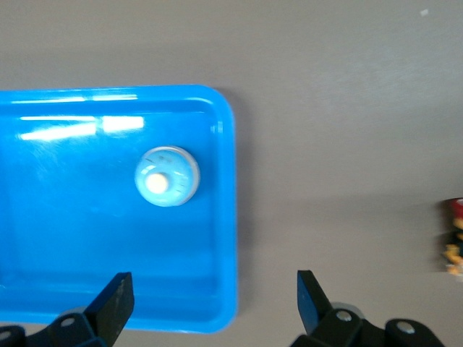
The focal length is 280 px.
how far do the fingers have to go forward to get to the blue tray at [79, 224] 16.3 cm.
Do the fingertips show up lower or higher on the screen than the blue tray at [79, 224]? The fingertips are lower in the photo.
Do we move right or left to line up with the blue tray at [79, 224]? Left for the blue tray at [79, 224].
